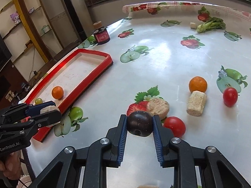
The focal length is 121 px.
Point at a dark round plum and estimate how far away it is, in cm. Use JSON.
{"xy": [140, 123], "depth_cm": 10.9}
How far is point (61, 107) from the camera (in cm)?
22.7
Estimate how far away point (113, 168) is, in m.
0.151
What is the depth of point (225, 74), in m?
0.220
